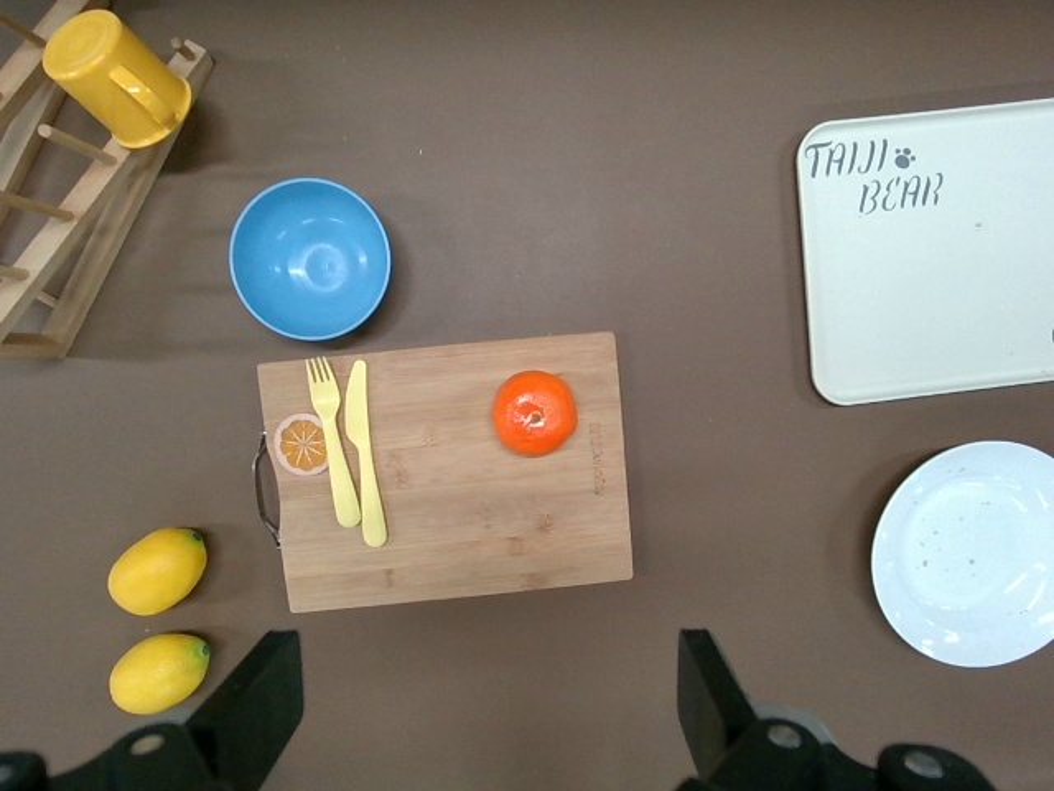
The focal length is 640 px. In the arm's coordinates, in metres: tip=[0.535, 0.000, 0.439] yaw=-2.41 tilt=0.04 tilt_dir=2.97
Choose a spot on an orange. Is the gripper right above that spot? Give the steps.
Orange: at (536, 411)
Going straight down, the gripper lands at: (508, 422)
Offset right in the picture ≈ 0.024 m
Offset up in the picture ≈ 0.009 m
Picture right, in the arm's axes = (cos(yaw), sin(yaw)) = (cos(-2.41), sin(-2.41)) = (-0.744, -0.668)
Picture up, in the arm's axes = (-sin(yaw), cos(yaw)) = (0.668, -0.744)
Move = offset right × picture right + offset up × picture up = 0.024 × (-0.744, -0.668) + 0.009 × (0.668, -0.744) = (-0.012, -0.023) m
Target = tip + move = (0.535, 0.000) + (-0.012, -0.023) = (0.523, -0.023) m
Length of the move = √((-0.012)² + (-0.023)²) = 0.026 m
Lined up (within 0.02 m)? 0.026 ≥ 0.02, so no
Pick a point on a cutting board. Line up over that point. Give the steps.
Cutting board: at (485, 519)
Going straight down, the gripper lands at: (508, 422)
Offset right in the picture ≈ -0.025 m
Offset up in the picture ≈ -0.100 m
Picture right, in the arm's axes = (cos(yaw), sin(yaw)) = (cos(-2.41), sin(-2.41)) = (-0.744, -0.668)
Picture up, in the arm's axes = (-sin(yaw), cos(yaw)) = (0.668, -0.744)
Move = offset right × picture right + offset up × picture up = -0.025 × (-0.744, -0.668) + (-0.100) × (0.668, -0.744) = (-0.048, 0.091) m
Target = tip + move = (0.535, 0.000) + (-0.048, 0.091) = (0.487, 0.091) m
Length of the move = √((-0.048)² + 0.091²) = 0.103 m
Lined up before moving (within 0.02 m)? 0.103 ≥ 0.02, so no
